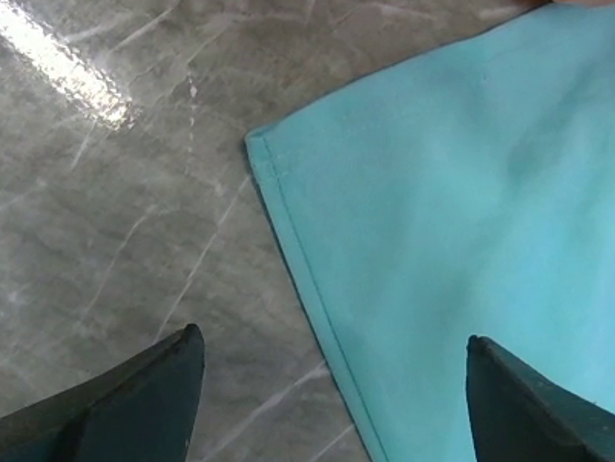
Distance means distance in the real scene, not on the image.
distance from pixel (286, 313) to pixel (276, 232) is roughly 29 mm
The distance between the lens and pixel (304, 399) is 216 mm.
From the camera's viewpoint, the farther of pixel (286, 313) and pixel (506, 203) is pixel (506, 203).
